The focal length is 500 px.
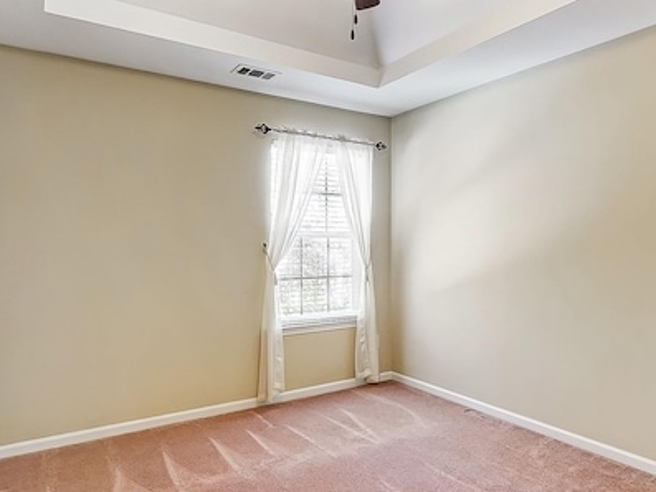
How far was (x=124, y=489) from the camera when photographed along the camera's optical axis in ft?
8.65

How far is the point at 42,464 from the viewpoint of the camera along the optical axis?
9.73 ft

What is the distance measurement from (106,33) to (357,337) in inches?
113

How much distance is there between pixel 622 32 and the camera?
8.75 ft

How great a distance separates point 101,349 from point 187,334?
21.6 inches

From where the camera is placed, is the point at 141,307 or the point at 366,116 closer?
the point at 141,307

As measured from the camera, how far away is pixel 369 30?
136 inches

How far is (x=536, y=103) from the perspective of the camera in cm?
323

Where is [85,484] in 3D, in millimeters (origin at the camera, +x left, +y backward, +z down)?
(1250, -2708, 1241)

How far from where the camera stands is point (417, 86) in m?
3.68

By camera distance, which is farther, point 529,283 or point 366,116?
point 366,116

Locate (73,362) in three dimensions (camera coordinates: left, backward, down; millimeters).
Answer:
(1589, -3298, 736)

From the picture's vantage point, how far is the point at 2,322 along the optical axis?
3.11m

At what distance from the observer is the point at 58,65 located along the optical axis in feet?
10.7

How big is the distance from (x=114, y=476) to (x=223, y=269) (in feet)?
4.97

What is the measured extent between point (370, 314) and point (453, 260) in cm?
91

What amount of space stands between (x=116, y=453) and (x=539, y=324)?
9.03 feet

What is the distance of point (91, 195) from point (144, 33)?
1.08 m

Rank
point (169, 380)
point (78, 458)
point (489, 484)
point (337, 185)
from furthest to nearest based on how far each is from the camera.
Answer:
point (337, 185) → point (169, 380) → point (78, 458) → point (489, 484)

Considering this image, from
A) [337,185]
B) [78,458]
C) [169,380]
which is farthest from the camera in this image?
[337,185]

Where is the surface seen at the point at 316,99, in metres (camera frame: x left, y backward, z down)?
(0.08, -4.07, -1.17)

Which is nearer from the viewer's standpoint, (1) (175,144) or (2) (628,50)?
(2) (628,50)

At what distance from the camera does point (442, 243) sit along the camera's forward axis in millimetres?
4009
